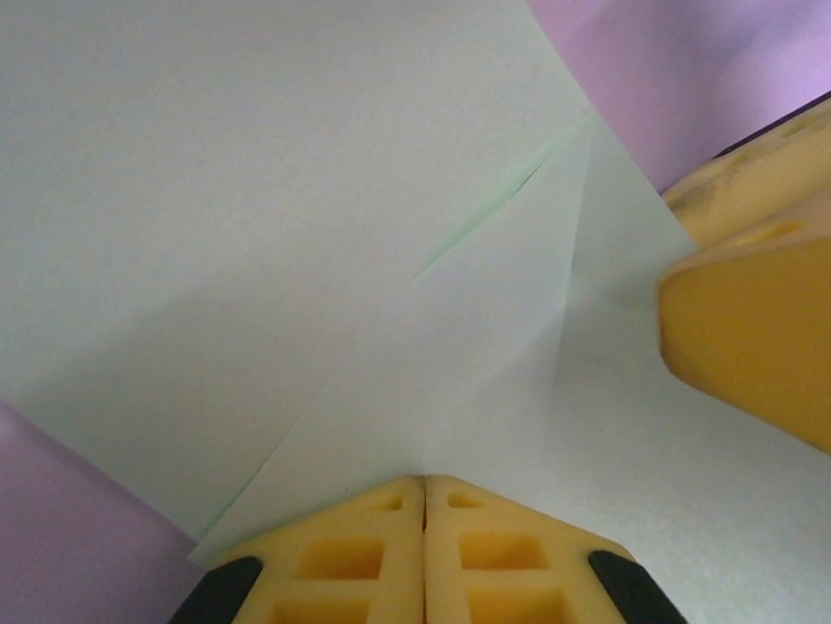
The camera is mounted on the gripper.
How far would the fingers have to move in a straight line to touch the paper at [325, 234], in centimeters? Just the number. 5.2
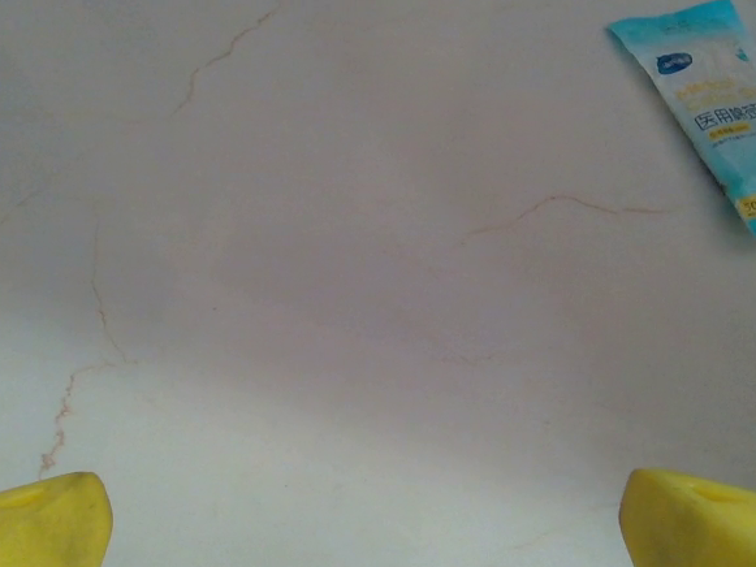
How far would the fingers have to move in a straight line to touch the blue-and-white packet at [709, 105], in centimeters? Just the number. 34.8
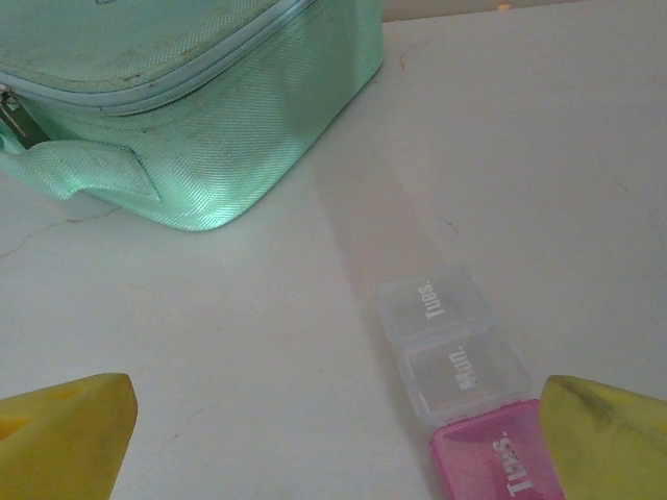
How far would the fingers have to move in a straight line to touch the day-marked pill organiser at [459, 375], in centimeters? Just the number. 6.4
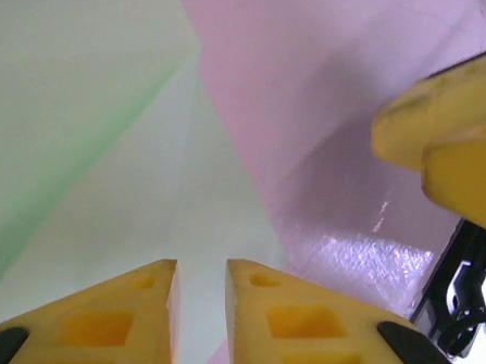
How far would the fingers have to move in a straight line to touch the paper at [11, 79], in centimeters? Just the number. 7.1
